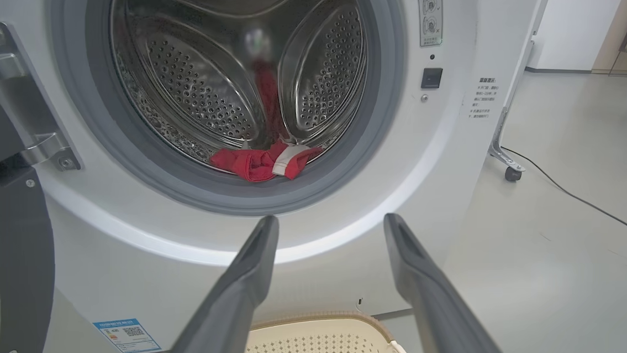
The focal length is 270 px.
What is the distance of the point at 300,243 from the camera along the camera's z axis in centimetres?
35.4

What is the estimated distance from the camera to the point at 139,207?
0.986 ft

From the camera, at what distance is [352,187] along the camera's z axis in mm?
315

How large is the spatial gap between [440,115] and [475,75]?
0.153 feet

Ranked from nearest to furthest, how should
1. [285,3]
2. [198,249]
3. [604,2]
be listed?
[198,249]
[285,3]
[604,2]

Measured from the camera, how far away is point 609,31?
240.2cm

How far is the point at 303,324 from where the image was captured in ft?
1.198

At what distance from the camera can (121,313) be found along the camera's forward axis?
391 millimetres

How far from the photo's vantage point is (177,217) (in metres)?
0.314

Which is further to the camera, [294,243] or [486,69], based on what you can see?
[294,243]

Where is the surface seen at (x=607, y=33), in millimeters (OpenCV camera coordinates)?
(2896, -1426, 2412)

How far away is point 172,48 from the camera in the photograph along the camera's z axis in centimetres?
52.0

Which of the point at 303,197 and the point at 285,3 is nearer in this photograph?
the point at 303,197

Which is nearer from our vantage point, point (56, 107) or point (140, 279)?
point (56, 107)

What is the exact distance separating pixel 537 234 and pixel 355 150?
86.2 centimetres

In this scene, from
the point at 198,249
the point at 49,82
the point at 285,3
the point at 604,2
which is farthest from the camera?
the point at 604,2

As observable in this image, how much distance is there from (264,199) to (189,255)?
0.407 feet

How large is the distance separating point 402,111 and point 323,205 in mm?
139

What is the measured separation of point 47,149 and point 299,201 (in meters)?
0.238

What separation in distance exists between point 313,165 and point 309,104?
12.08 inches

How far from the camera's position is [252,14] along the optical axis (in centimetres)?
51.3

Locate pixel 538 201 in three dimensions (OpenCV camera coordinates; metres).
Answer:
(0.862, 0.092, 0.964)

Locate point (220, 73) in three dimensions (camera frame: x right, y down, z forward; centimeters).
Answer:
(-18.6, -20.8, 56.4)
